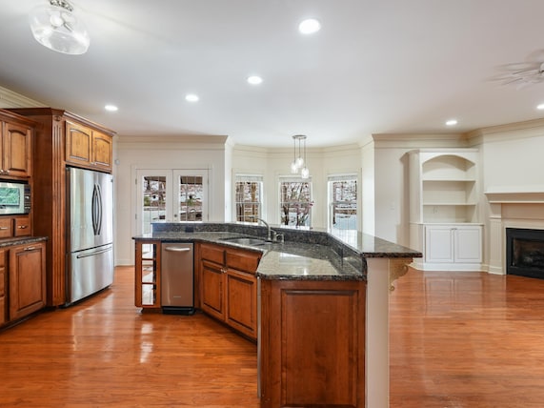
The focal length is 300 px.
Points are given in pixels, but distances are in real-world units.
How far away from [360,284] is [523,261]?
5121mm

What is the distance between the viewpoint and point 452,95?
3819 mm

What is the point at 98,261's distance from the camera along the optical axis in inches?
161

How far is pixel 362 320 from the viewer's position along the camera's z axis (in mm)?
1829

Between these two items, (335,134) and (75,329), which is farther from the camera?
(335,134)

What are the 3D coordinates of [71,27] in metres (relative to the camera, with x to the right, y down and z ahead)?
(-1.33, -1.18, 1.99)

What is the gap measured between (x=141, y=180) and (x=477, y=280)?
6294mm

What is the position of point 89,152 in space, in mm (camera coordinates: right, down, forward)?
(-2454, -697, 3999)

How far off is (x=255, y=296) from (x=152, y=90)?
2743mm

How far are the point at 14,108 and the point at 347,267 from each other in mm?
4416

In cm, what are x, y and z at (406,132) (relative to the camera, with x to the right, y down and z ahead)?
(255, -137, 565)

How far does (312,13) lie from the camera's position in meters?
2.19

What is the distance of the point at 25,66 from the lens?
302 cm

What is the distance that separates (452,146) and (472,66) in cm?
329

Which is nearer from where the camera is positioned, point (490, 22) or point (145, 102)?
point (490, 22)

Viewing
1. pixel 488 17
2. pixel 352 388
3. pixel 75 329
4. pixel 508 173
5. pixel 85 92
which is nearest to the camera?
pixel 352 388

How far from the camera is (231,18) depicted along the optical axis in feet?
7.38

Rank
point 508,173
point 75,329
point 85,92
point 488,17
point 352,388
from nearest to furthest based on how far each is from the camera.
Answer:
point 352,388, point 488,17, point 75,329, point 85,92, point 508,173

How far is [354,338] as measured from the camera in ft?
6.02

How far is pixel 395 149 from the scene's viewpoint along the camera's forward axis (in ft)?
19.3

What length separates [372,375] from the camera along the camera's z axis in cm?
180

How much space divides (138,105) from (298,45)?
2.60 metres

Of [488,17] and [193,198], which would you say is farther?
[193,198]
